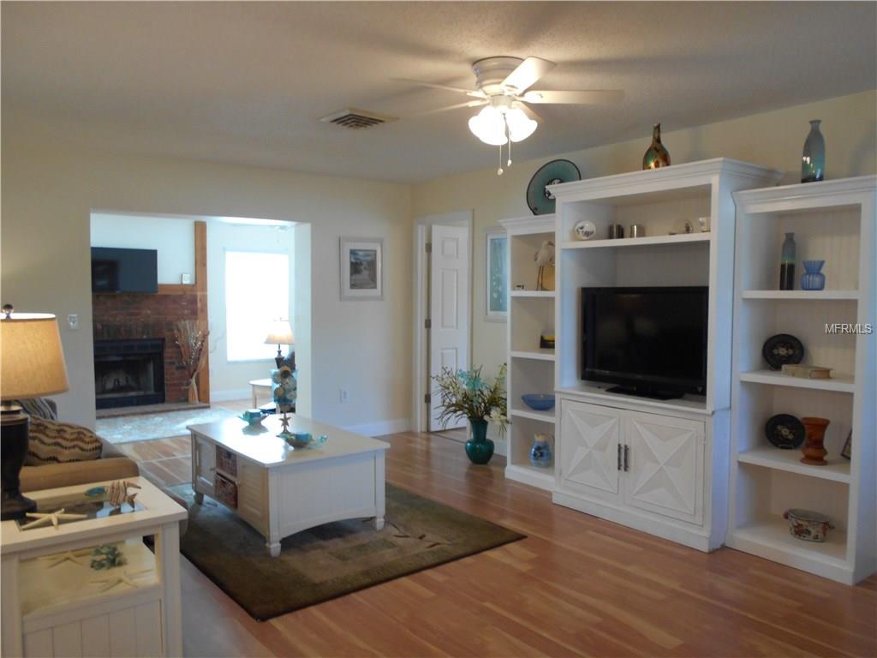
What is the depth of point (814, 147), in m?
3.31
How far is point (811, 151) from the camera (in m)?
3.31
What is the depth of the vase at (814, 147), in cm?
336.6
